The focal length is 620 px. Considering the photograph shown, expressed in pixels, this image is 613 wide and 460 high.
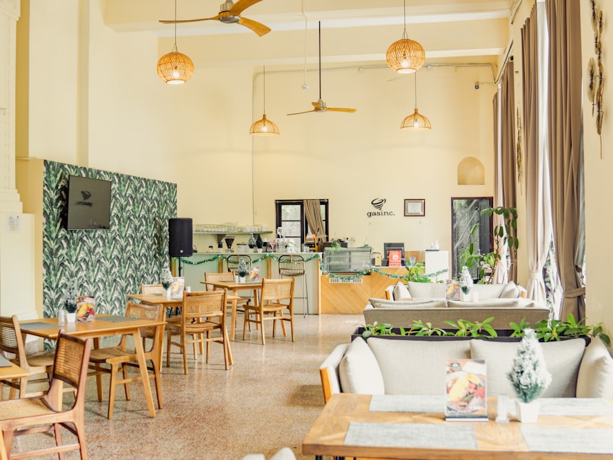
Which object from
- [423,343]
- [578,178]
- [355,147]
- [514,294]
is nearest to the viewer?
[423,343]

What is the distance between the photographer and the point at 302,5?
9.56 metres

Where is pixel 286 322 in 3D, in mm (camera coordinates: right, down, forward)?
(-347, 1603, 10828)

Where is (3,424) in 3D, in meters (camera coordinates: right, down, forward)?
(-1.67, 1.07, 3.42)

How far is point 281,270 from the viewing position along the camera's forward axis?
11.8 metres

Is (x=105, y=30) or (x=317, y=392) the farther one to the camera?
(x=105, y=30)

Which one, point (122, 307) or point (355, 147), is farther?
point (355, 147)

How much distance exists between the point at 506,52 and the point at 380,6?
2.73 metres

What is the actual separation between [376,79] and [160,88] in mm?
5863

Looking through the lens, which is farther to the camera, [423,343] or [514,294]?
[514,294]

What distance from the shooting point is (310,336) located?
9.29 m

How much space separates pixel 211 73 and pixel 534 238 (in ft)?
30.4

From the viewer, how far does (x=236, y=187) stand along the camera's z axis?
15.3 meters

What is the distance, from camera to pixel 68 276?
8.76 metres

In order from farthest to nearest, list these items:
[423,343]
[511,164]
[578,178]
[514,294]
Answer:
[511,164], [514,294], [578,178], [423,343]

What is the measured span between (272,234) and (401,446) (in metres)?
13.5

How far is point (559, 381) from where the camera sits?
3.83 meters

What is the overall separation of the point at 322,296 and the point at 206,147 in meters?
4.81

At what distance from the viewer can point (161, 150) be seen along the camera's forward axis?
12073 mm

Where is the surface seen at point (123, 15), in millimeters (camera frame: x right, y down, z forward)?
(-2931, -3439, 10003)

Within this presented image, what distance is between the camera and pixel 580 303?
17.6 ft

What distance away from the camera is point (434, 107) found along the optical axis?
15.2 m

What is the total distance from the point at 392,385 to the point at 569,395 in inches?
42.0
